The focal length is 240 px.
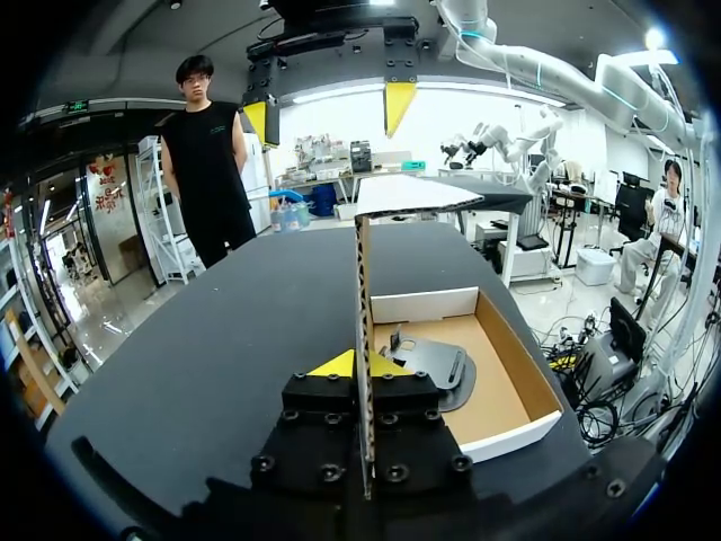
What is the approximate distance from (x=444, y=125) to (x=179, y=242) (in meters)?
4.882

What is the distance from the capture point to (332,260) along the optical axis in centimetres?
49.8

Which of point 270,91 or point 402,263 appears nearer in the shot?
point 270,91

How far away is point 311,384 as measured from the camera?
77 millimetres

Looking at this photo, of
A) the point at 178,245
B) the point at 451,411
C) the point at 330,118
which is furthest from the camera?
the point at 330,118

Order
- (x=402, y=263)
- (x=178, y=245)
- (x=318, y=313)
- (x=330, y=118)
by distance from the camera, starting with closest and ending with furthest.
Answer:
(x=318, y=313), (x=402, y=263), (x=178, y=245), (x=330, y=118)

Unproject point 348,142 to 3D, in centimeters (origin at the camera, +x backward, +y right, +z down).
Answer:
(-438.8, -28.2, -248.8)

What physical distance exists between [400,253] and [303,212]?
3707 mm

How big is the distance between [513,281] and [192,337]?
1884 mm

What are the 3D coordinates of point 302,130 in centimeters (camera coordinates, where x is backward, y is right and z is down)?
(-437.3, -127.7, -286.7)

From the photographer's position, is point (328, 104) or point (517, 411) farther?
point (328, 104)

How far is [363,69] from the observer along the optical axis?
3.380 metres

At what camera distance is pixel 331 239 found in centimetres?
64.1

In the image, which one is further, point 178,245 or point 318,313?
point 178,245

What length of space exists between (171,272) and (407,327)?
3.279 metres

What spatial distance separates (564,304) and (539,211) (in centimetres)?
78.9

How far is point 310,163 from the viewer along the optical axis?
4.616 m

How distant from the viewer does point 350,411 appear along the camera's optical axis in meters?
0.072

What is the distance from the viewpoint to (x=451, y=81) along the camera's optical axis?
11.168 feet

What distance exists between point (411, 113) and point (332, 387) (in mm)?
4996

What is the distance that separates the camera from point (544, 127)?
89.3cm

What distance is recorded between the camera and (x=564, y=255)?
182.4cm

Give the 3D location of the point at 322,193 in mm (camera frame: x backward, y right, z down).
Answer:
(-4433, -772, -1390)
